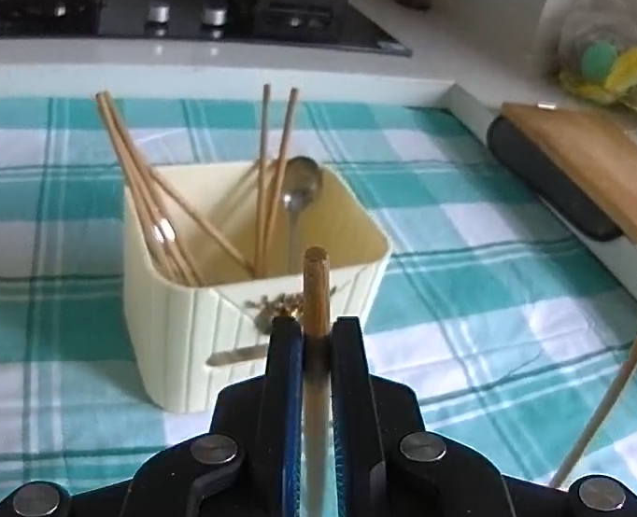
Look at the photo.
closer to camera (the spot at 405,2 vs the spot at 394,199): The spot at 394,199
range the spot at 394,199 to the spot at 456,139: 0.23 m
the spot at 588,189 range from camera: 0.65 m
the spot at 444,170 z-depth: 0.75 m
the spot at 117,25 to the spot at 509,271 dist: 0.64 m
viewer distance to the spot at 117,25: 0.77 m
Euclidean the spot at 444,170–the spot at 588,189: 0.20 m
